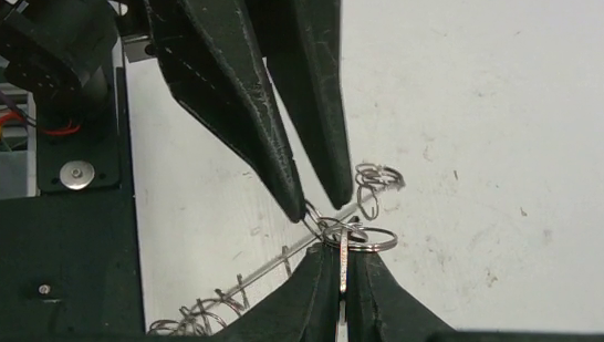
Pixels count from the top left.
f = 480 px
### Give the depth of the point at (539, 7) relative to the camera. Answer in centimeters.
Somewhere near 68.9 cm.

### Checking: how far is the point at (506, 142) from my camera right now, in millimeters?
Approximately 579 mm.

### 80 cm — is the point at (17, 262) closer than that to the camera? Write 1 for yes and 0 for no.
1

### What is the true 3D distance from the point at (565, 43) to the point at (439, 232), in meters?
Straight line: 0.377 m.

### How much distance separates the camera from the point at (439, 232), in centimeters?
It's roughly 51.4 cm from the lens.

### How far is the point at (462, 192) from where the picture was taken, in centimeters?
It's roughly 54.0 cm from the lens.

